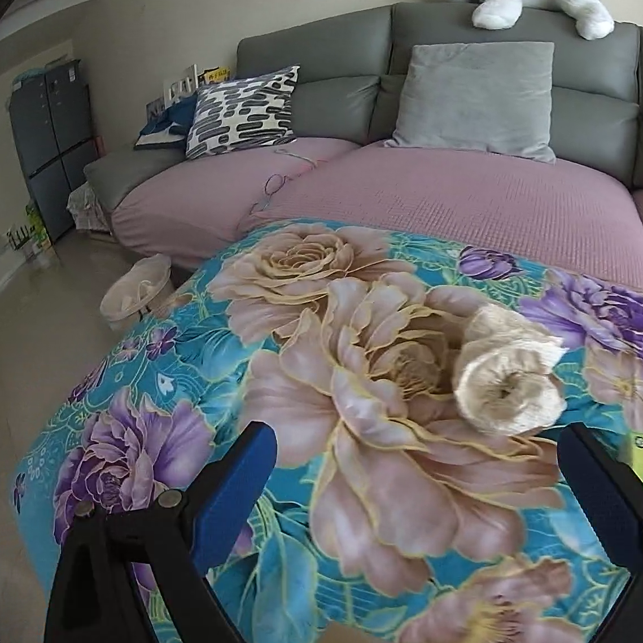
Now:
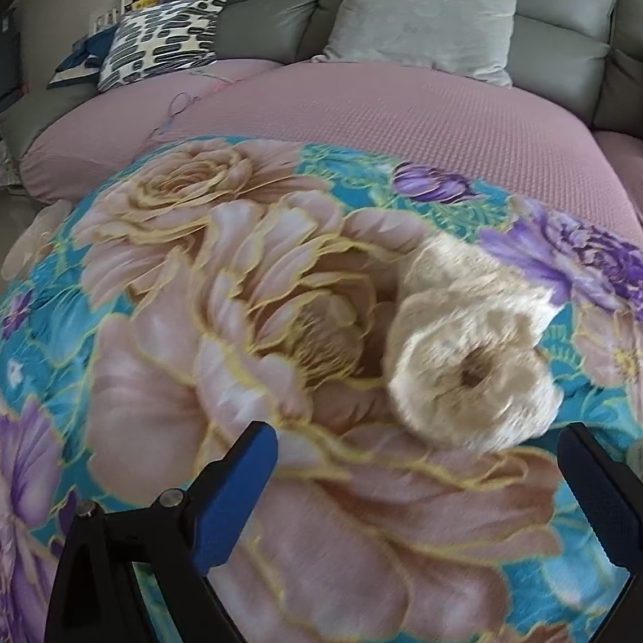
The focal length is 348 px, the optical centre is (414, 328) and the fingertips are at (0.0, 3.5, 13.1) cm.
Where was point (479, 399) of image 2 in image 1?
[508, 403]
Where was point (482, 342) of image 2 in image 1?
[512, 370]
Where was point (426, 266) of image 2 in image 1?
[478, 325]
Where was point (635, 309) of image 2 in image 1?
[638, 349]
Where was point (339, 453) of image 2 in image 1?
[422, 436]
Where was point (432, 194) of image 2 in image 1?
[487, 273]
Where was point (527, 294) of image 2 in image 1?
[541, 340]
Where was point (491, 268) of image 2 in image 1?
[523, 325]
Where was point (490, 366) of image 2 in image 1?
[516, 384]
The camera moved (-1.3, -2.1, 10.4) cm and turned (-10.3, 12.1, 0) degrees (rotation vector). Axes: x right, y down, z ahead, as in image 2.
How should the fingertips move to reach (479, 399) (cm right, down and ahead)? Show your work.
Match in image 1: (508, 403)
Lens distortion: small
Without the rotation = (508, 403) rotated by (10.3, -12.1, 0) degrees = (431, 338)
Shift in y = 338 - 399 = -61 px
Pixels from centre = 338 - 328 = 10 px
Depth = (focal length * move down - pixels from centre * move ahead) / shift = (348 * (-2.1) - 10 * 10.4) / (-61) = (-730.8 - 104) / (-61) = -834.8 / (-61) = 13.7 cm
Right of the camera = (x - centre x) * depth / focal length = (479 - 414) * 13.7 / 348 = 2.6 cm
Down from the camera = (y - centre y) * depth / focal length = (399 - 328) * 13.7 / 348 = 2.8 cm
From the fingertips = (right, down, depth) - fingertips = (2.6, 2.8, 13.7) - (0.0, 3.5, 13.1) = (2.6, -0.7, 0.6) cm
Between the fingers? maybe
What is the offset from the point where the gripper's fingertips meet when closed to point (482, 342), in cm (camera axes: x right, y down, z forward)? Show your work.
Match in image 1: (512, 370)
Lens distortion: small
Without the rotation = (512, 370) rotated by (10.3, -12.1, 0) degrees = (436, 307)
Shift in x = 436 - 482 = -46 px
Pixels from centre = 436 - 414 = 22 px
Depth = (focal length * move right - pixels from centre * move ahead) / shift = (348 * (-1.3) - 22 * 10.4) / (-46) = (-452.4 - 228.8) / (-46) = -681.2 / (-46) = 14.8 cm
Right of the camera = (x - centre x) * depth / focal length = (482 - 414) * 14.8 / 348 = 2.9 cm
Down from the camera = (y - centre y) * depth / focal length = (342 - 328) * 14.8 / 348 = 0.6 cm
From the fingertips = (right, down, depth) - fingertips = (2.9, 0.6, 14.8) - (0.0, 3.5, 13.1) = (2.9, -2.9, 1.7) cm
Between the fingers? no
